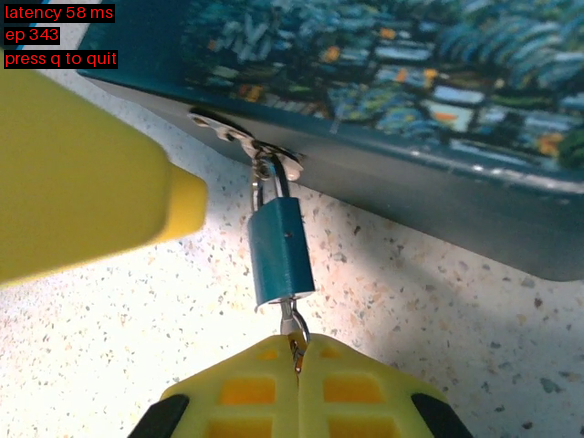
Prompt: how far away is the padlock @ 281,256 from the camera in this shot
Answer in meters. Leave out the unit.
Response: 0.086

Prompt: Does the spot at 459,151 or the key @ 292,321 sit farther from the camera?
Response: key @ 292,321

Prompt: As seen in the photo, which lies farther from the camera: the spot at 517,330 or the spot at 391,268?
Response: spot at 391,268

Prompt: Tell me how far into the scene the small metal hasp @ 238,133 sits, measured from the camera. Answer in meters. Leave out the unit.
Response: 0.088

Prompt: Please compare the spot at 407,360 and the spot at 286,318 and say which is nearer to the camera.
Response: spot at 286,318

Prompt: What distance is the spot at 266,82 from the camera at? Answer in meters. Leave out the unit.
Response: 0.071

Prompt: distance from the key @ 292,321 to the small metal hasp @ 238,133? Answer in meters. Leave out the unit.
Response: 0.049

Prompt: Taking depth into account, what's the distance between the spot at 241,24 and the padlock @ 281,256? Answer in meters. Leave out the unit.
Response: 0.054

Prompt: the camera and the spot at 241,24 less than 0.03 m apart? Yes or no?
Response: No

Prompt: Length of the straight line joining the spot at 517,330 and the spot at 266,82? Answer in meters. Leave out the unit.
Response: 0.093

